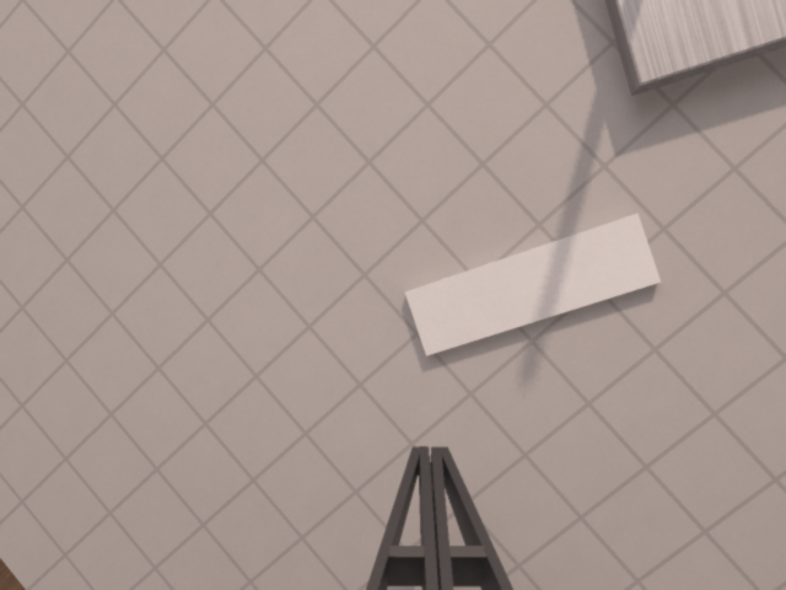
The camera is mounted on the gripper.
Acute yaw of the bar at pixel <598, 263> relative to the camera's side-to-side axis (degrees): 19 deg
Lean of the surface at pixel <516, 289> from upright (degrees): 90 deg
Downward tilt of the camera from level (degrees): 79 deg
